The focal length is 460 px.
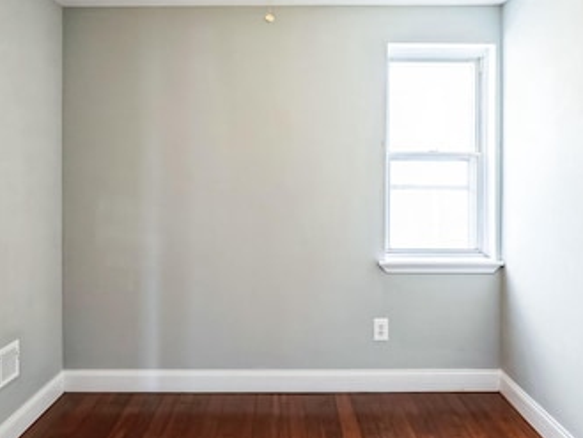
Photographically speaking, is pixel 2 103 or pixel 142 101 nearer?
pixel 2 103

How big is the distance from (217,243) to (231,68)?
1082 mm

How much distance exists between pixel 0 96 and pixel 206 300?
5.19 feet

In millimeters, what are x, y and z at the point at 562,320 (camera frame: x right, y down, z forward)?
(1307, 475, 2330)

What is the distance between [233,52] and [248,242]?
1170 mm

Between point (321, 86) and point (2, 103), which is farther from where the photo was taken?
point (321, 86)

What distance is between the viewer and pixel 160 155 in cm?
280

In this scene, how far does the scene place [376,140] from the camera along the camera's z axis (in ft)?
9.29

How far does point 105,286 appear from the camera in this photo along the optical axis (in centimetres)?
288

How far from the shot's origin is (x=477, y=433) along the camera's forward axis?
2.55 metres

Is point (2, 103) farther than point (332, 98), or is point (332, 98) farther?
point (332, 98)

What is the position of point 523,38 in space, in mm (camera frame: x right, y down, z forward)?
(1295, -1020, 2537)

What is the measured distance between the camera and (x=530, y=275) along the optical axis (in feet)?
8.57

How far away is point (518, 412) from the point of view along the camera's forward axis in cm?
275

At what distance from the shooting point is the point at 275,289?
2.90m

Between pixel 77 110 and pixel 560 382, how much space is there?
9.91 ft

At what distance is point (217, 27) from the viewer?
8.94 feet

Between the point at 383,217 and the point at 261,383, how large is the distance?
49.9 inches

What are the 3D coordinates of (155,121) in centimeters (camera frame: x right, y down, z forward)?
(-84, -61, 278)

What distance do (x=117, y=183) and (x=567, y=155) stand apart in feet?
8.06

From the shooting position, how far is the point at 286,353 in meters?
2.94
